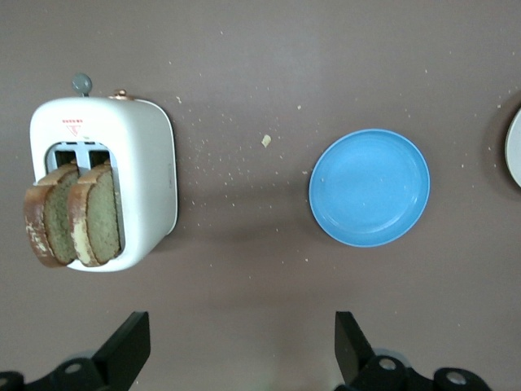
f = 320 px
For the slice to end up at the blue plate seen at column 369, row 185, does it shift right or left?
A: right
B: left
A: right

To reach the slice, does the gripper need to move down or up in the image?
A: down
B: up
B: up

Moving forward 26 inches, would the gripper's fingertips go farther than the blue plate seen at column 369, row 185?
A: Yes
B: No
A: Yes

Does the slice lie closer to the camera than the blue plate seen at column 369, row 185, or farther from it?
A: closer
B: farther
A: closer

